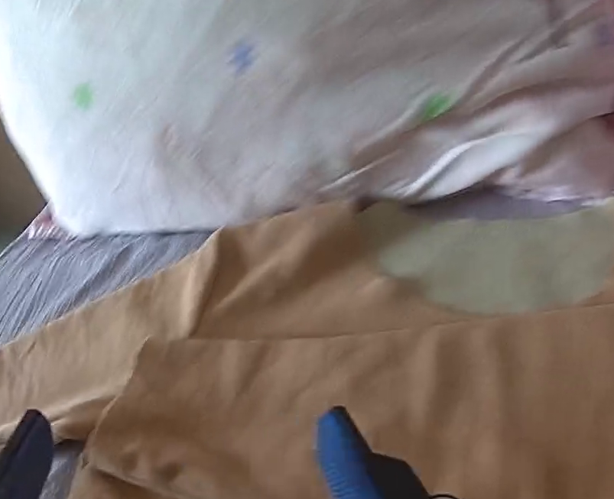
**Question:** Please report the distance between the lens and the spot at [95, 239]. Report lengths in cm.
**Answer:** Looking through the camera, the spot at [95, 239] is about 46.5 cm away.

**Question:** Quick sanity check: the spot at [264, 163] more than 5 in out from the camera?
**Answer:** Yes.

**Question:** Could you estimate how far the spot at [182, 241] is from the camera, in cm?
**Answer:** The estimated depth of the spot at [182, 241] from the camera is 39.9 cm.

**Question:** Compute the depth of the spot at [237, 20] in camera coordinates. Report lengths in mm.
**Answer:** From where the picture was taken, the spot at [237, 20] is about 280 mm away.

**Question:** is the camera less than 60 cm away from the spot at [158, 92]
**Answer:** Yes.

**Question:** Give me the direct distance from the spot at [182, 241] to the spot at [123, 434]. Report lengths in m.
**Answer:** The real-world distance between the spot at [182, 241] and the spot at [123, 434] is approximately 0.187 m.

